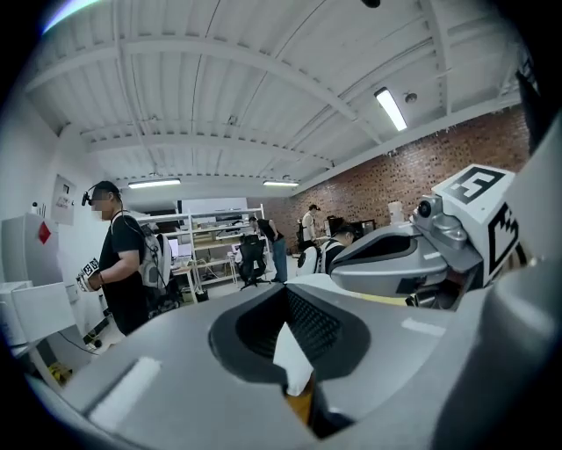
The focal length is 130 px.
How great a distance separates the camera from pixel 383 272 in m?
0.145
